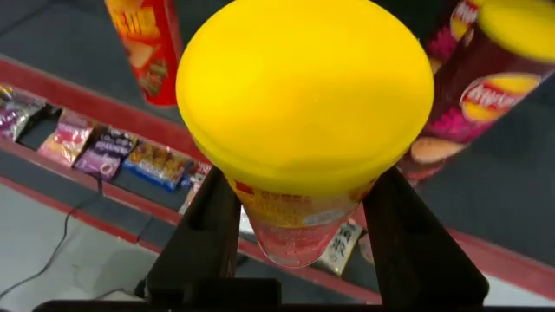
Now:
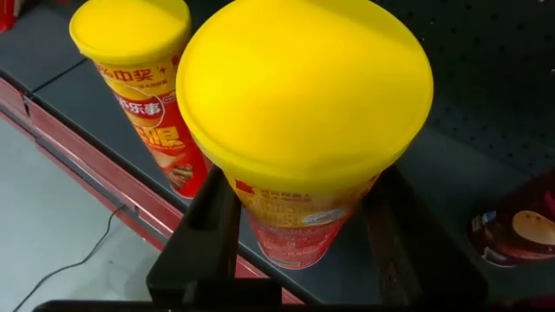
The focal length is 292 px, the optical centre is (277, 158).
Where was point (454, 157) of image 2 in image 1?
hidden
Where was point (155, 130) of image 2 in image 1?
[137, 10]
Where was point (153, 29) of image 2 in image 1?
out of view
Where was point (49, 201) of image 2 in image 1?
out of view
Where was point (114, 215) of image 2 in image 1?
[70, 216]
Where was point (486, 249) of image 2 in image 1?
hidden
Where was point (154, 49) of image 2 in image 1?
out of view
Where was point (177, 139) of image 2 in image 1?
[155, 22]
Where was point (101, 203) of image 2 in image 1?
[54, 208]
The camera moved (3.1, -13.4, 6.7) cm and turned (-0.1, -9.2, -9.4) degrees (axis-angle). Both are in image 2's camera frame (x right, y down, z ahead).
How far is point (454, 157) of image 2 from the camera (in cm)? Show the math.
Match in image 1: hidden, so can't triangulate
Estimated depth ≈ 40.3 cm
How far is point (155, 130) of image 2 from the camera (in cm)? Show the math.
Match in image 1: (137, 10)
Lens distortion: small
Without the rotation = (137, 10) rotated by (0.1, 9.2, 9.4) degrees = (215, 1)
Disparity in y = 1 − 130 = -129 px
Pixels from centre = 1 − 158 = -157 px
Depth = (focal length × move down − pixels from centre × move ahead) / disparity = (292 × (-13.4) − (-157) × 6.7) / (-129) = (-3912.8 − (-1051.9)) / (-129) = -2860.9 / (-129) = 22.2 cm
